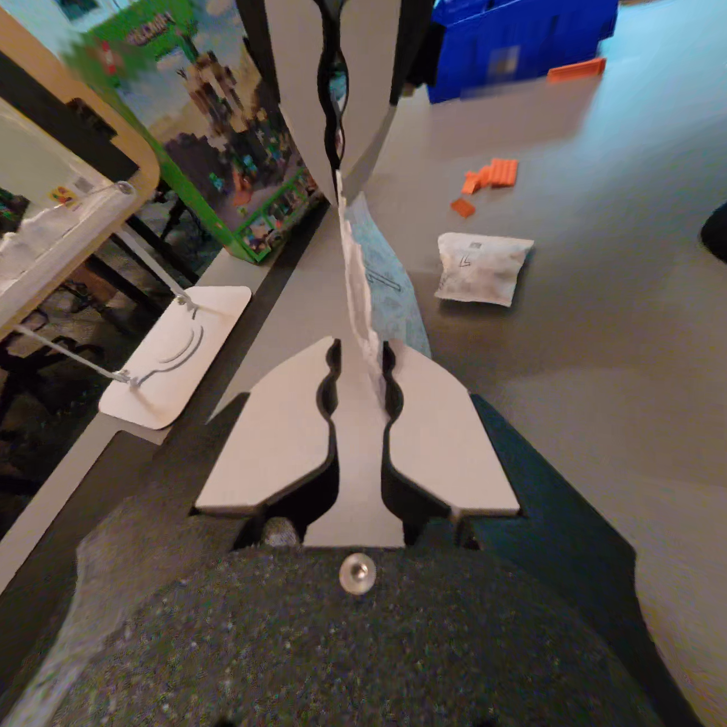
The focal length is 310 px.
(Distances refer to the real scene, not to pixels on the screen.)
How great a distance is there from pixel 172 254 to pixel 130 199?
124.6cm

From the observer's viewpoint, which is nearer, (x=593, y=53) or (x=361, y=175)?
(x=361, y=175)

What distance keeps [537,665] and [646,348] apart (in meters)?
0.282

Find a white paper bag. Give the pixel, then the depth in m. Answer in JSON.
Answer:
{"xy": [388, 291], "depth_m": 0.178}

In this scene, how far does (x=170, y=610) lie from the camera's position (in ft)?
0.146

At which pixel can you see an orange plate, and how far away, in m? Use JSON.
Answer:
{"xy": [576, 70], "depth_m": 0.452}

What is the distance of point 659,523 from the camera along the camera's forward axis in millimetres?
184

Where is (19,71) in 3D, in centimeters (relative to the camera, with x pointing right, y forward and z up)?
(-32.3, 28.6, 27.4)

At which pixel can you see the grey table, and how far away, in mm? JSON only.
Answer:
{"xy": [590, 373], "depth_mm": 240}

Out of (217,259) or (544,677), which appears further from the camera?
(217,259)

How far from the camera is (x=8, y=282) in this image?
0.889 feet

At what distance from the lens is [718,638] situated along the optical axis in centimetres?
15.5

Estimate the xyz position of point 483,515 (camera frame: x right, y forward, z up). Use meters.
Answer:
(0.025, 0.062, -0.031)

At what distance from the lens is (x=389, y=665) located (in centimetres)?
4.0

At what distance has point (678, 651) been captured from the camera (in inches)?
6.19

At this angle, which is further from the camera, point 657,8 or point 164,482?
point 657,8

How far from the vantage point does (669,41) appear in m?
0.430

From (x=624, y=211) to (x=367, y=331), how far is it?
35.2 centimetres

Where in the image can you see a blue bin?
(519, 47)

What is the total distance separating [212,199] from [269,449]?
445mm

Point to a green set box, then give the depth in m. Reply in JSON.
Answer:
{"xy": [220, 129], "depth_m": 0.383}

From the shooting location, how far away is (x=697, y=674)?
0.152 m
